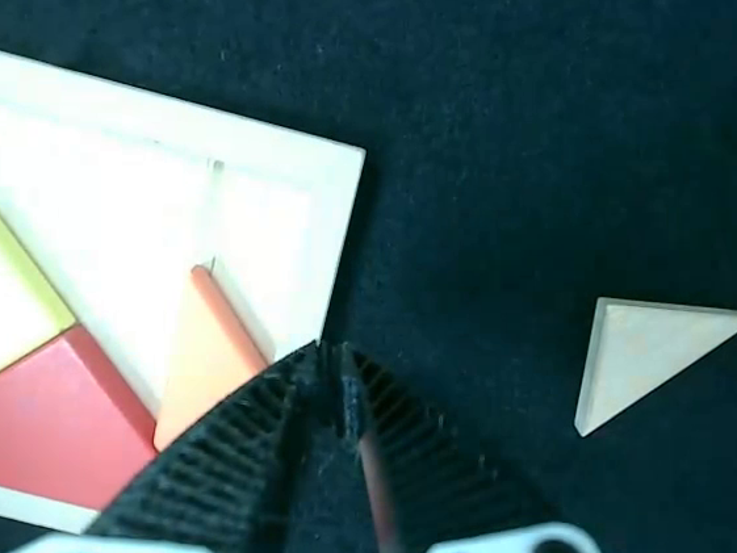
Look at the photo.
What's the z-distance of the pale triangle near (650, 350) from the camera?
Around 145 millimetres
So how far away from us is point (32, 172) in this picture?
Around 146 millimetres
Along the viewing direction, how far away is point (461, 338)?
Around 153 millimetres
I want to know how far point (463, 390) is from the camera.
Around 157 millimetres
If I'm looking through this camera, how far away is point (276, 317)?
Around 153 millimetres
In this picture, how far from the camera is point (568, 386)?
Around 156 millimetres
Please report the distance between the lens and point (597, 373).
Around 148 millimetres
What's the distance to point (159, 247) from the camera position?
Around 150 millimetres
